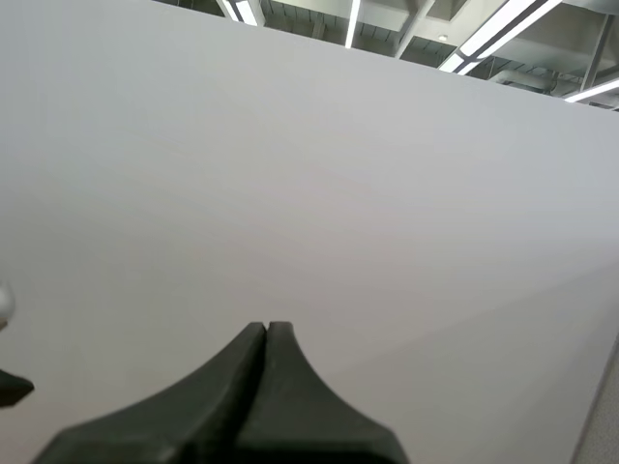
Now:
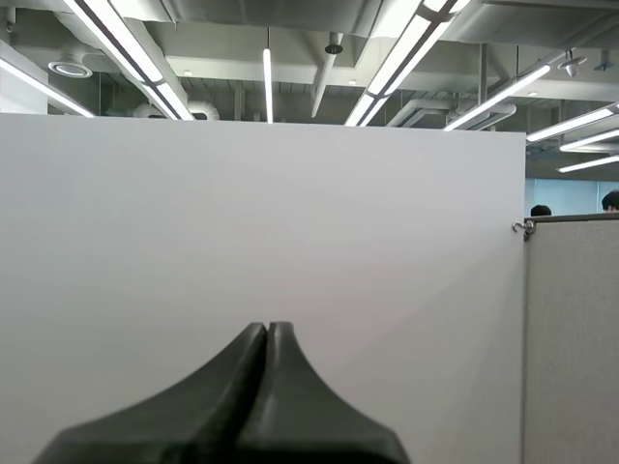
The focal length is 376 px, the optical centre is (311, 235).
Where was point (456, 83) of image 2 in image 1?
[561, 60]
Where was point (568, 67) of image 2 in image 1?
out of view
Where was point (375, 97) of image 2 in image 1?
[466, 59]
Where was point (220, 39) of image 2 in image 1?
out of view
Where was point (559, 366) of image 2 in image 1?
out of view
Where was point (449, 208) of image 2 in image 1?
[556, 205]
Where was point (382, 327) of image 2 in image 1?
[433, 325]
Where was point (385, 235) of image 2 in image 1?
[466, 220]
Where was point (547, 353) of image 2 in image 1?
out of view
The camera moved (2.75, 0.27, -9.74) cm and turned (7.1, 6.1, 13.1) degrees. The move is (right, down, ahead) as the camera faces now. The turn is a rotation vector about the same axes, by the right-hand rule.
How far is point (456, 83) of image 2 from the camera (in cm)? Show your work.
In image 1: (561, 60)
Lens distortion: small
With the camera's turn undone = (561, 60) rotated by (-7.1, -6.1, -13.1) degrees = (461, 80)
Shift in x = 461 - 456 = 5 px, too small to triangulate
Depth ≈ 437.9 cm
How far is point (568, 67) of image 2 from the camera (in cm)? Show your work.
In image 1: out of view, so can't triangulate
Depth ≈ 297.7 cm
